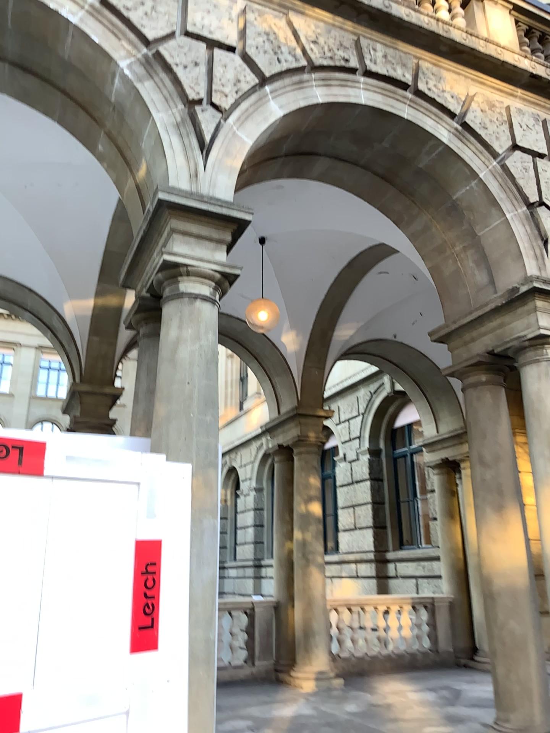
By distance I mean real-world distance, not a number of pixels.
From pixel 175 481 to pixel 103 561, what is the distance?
51 cm

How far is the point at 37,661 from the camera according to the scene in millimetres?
2473

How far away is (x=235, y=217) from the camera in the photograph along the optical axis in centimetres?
383

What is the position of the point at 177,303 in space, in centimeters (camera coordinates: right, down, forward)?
(-60, -34, 379)

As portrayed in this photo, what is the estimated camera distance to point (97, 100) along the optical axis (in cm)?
437

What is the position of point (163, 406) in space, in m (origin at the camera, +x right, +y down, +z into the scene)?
(-0.63, 0.27, 3.48)

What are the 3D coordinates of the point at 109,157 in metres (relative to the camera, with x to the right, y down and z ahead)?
(-1.28, -1.57, 4.74)

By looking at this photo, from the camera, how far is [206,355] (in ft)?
11.7

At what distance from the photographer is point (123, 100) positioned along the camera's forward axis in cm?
411

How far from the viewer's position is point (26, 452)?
264 centimetres

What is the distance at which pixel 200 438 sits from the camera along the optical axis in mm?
3365

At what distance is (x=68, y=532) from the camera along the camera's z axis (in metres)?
2.69

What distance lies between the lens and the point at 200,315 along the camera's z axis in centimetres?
365

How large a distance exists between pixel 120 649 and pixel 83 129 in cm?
372

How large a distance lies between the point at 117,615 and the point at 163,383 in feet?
4.22
